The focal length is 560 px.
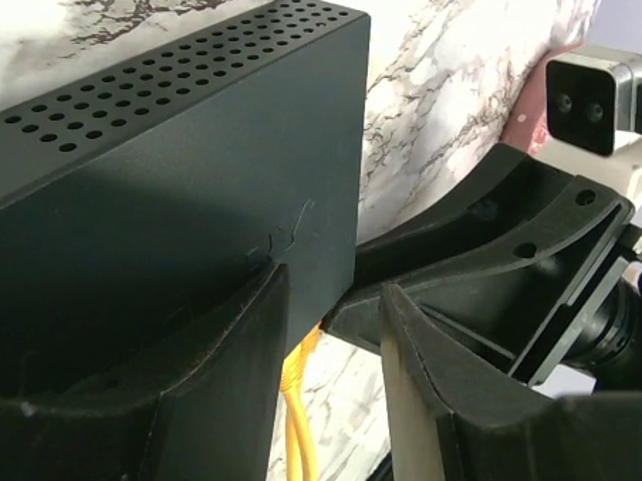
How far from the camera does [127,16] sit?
111 millimetres

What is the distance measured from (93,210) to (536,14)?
0.364m

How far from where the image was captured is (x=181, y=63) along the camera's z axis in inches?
4.48

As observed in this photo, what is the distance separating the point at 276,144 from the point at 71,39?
0.046 m

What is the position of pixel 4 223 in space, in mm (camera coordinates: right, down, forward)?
(-45, -2, 80)

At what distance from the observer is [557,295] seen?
0.702 feet

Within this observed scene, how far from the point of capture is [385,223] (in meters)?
0.280

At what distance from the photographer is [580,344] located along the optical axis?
0.822ft

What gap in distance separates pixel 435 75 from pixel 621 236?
0.110 meters

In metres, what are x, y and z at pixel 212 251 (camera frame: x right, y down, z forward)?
(-0.024, 0.002, 0.124)

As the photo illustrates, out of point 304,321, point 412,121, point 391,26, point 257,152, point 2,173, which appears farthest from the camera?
point 412,121

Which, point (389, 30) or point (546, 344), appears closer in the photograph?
point (389, 30)

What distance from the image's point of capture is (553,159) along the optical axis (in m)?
0.262

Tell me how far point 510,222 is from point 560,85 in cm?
6.7

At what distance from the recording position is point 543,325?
216 mm

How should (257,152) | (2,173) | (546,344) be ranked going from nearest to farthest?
1. (2,173)
2. (257,152)
3. (546,344)

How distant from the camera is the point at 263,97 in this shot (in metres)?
0.118

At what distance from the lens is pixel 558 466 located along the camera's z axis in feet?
0.121

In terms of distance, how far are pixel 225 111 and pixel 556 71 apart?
0.636 ft

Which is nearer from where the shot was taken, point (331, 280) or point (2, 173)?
point (2, 173)

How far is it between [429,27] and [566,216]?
0.320 feet

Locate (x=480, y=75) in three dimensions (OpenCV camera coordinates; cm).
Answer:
(9.3, -9.6, 31.7)

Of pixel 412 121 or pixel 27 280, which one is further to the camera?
pixel 412 121
